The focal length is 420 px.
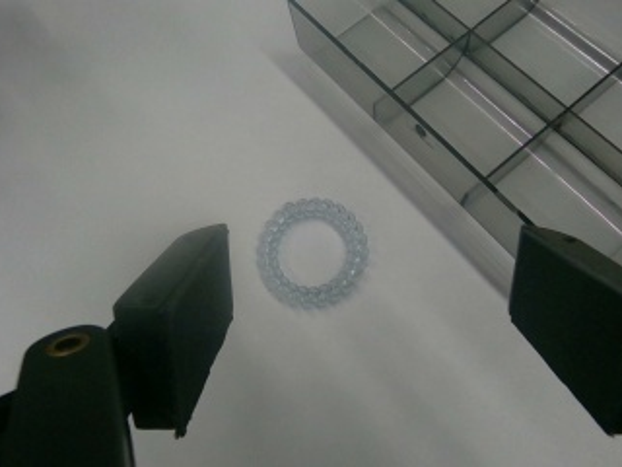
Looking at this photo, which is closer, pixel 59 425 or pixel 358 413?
pixel 59 425

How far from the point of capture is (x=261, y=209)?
20.9cm

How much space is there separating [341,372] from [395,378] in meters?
0.023

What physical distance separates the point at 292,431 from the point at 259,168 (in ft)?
0.406

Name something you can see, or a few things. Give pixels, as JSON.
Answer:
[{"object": "ring", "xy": [311, 253]}]

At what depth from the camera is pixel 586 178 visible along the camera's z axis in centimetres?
18.7

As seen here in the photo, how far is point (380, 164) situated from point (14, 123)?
0.207m

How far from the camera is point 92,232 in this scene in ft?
0.717

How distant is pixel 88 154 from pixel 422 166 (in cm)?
17.7

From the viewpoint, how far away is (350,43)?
0.231 metres

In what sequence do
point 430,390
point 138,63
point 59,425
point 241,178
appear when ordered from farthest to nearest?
1. point 138,63
2. point 241,178
3. point 430,390
4. point 59,425

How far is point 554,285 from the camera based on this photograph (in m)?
0.084

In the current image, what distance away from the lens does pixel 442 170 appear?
178 mm

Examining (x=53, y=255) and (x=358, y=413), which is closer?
(x=358, y=413)

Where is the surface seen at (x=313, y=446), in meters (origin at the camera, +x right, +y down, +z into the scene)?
(0.001, 0.088, 0.174)

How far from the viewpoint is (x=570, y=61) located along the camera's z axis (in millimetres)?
207

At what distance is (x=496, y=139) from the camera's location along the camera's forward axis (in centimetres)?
20.0

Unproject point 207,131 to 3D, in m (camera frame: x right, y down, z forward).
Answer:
(-0.055, -0.054, 0.227)
